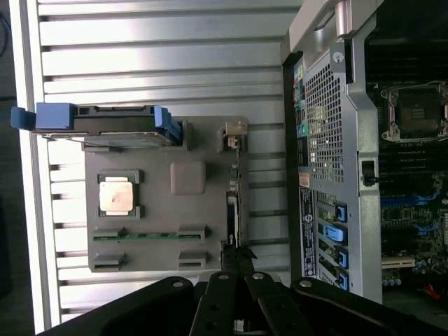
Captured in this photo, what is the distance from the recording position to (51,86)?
0.369m

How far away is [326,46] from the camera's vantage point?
25.4 cm

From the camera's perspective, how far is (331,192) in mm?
266

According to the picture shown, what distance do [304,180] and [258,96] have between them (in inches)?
5.13

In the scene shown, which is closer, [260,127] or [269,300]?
[269,300]

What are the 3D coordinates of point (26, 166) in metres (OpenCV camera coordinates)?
(-0.267, -0.006, 0.369)

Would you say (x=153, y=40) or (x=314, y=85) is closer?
(x=314, y=85)

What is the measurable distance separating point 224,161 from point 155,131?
0.534 feet

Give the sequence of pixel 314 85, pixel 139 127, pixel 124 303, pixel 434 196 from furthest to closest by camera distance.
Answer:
pixel 434 196, pixel 314 85, pixel 139 127, pixel 124 303

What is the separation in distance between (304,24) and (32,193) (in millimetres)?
394

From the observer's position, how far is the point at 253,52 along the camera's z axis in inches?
14.78

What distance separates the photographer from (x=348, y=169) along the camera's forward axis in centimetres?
23.0

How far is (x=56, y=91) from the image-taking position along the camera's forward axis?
0.370 m

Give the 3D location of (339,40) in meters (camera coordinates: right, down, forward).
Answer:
(0.098, -0.109, 0.229)

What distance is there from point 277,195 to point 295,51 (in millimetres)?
184

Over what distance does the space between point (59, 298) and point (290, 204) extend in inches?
13.55

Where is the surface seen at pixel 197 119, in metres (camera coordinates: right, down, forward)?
(-0.035, -0.070, 0.371)

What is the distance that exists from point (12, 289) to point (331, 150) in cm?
155.5

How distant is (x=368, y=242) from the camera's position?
215 millimetres

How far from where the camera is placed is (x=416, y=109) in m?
0.364

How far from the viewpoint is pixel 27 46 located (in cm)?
36.7

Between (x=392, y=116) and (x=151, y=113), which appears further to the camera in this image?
(x=392, y=116)

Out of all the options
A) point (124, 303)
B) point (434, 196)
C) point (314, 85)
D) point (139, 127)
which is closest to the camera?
point (124, 303)
